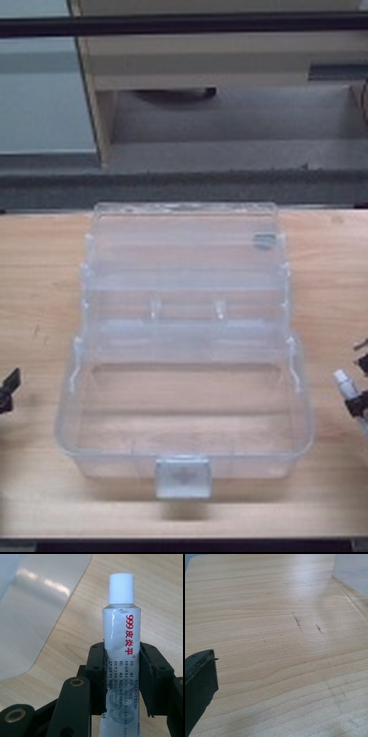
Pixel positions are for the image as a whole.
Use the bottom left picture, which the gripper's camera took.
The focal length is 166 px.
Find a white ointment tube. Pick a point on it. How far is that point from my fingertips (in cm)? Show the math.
Where the fingertips would meet: at (120, 654), depth ≈ 11.2 cm
White ointment tube: at (120, 653), depth ≈ 9.0 cm
Ahead = object depth − fingertip depth = 9.0 − 11.2 = -2.2 cm
Right of the fingertips ≈ -0.1 cm
Down from the fingertips ≈ -0.2 cm
Total distance = √(ahead² + right² + down²) = √((-2.2)² + (-0.1)² + (-0.2)²) = 2.2 cm
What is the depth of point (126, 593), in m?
0.091
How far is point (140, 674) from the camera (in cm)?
9.4
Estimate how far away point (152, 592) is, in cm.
17.1
